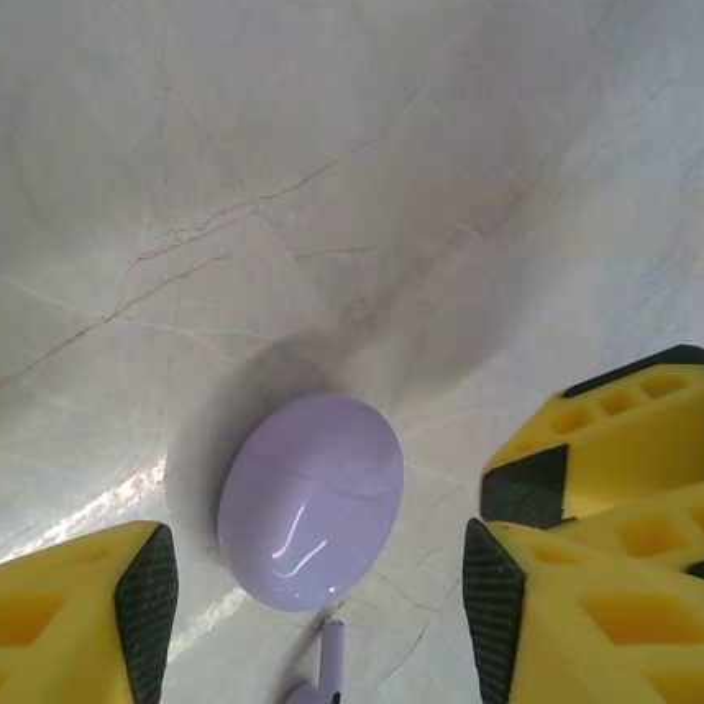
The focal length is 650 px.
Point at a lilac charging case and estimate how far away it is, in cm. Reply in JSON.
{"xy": [312, 491], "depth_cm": 13.6}
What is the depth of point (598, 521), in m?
0.126
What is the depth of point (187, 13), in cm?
11.6
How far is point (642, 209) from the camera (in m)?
0.293
